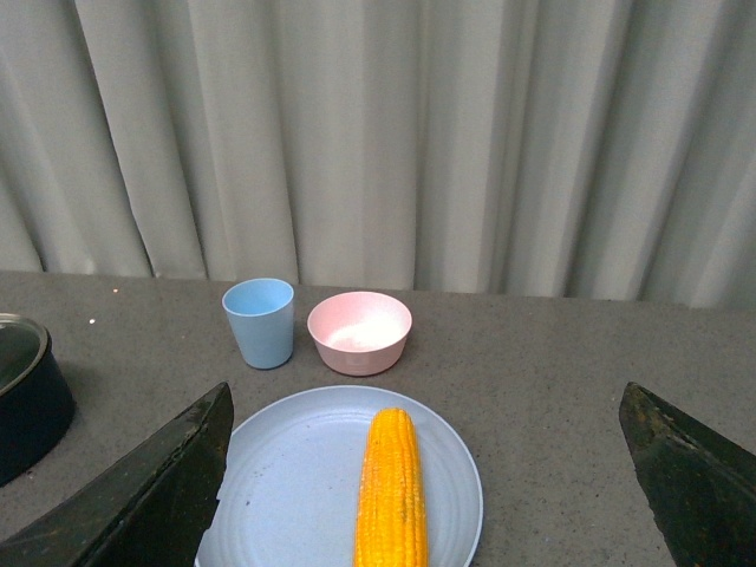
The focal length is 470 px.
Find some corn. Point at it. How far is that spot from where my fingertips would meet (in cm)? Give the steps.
Where the fingertips would meet: pixel (415, 395), depth ≈ 10.0 cm
Corn: pixel (392, 532), depth ≈ 31.5 cm
Forward = object depth - fingertip depth = 31.5 - 10.0 = 21.5 cm
Right of the fingertips ≈ 0.2 cm
Down from the fingertips ≈ 14.1 cm
Total distance = sqrt(forward^2 + right^2 + down^2) = sqrt(21.5^2 + 0.2^2 + 14.1^2) = 25.7 cm
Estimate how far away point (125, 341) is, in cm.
58.7
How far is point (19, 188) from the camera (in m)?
0.686
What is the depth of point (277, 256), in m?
0.683
